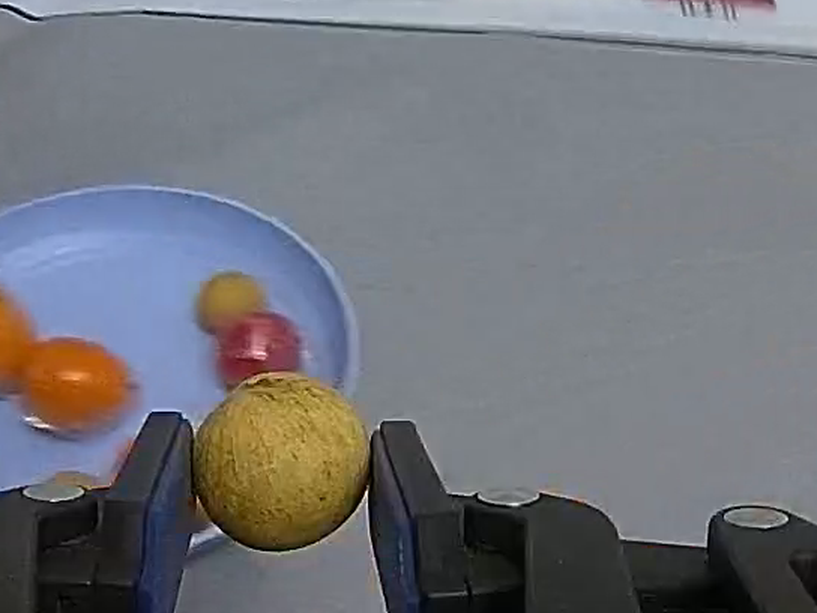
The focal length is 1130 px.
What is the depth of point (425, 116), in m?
0.56
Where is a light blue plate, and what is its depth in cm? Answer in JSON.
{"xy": [108, 263], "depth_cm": 47.6}
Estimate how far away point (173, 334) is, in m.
0.44
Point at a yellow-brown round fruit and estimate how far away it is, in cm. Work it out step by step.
Pixel: (283, 452)
Opposite edges: (280, 374), (280, 550)
Size in pixels = 550 - 374 = 176 px
True size ≈ 2.1 cm
Depth = focal length × true size / size in pixels = 1130 × 2.1 / 176 = 13.5 cm
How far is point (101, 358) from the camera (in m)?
0.40
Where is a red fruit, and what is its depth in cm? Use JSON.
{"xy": [259, 344], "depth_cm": 40.7}
